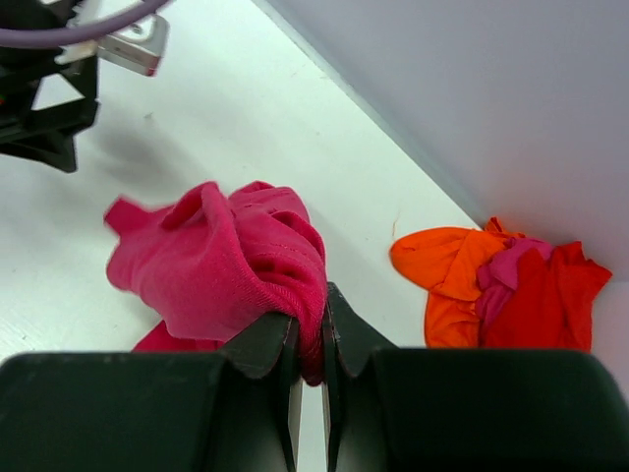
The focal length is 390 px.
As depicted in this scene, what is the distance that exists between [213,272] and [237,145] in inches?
17.77

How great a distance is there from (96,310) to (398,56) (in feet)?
1.726

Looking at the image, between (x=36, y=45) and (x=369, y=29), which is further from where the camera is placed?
(x=369, y=29)

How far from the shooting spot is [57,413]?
31 millimetres

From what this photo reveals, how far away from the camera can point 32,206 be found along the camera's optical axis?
0.456 m

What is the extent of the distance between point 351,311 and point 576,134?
509 millimetres

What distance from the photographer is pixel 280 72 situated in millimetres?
600

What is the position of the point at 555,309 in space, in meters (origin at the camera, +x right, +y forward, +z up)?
(0.340, 0.532, -0.104)

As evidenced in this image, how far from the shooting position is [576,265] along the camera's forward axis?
58.9 cm

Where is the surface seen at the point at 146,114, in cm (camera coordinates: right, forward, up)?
(-22.2, 52.1, 16.2)

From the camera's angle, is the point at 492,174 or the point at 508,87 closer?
the point at 508,87

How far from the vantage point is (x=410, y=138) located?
658 millimetres

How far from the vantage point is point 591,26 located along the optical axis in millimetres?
385

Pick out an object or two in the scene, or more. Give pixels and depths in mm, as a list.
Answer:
- crimson-magenta t-shirt [227, 266]: 125 mm

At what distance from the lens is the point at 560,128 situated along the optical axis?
0.484 m

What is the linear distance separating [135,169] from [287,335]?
47.8 cm

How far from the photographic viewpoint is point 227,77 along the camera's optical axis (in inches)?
22.40

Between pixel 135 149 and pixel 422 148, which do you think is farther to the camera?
pixel 422 148
